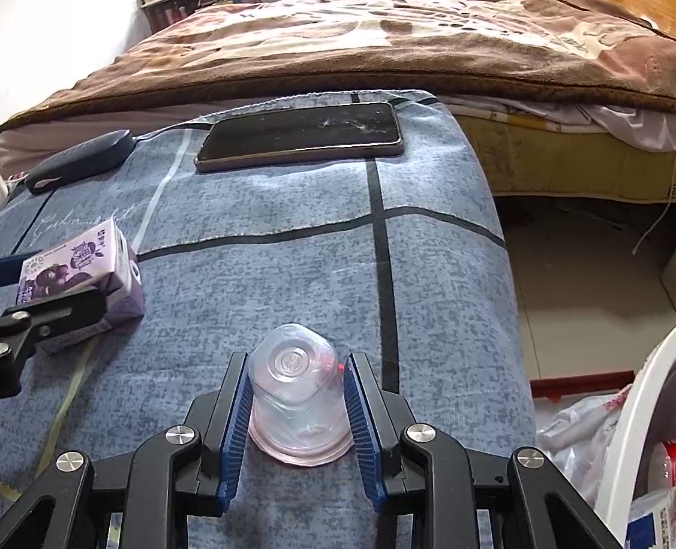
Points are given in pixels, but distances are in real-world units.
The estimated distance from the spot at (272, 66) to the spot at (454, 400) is 0.619 m.
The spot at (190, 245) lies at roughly 0.205 m from the camera.
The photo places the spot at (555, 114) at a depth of 0.531 m.
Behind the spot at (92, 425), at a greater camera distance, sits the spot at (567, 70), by 0.386 m.
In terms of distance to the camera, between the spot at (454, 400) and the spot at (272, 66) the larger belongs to the spot at (272, 66).
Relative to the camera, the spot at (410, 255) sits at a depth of 0.171 m.
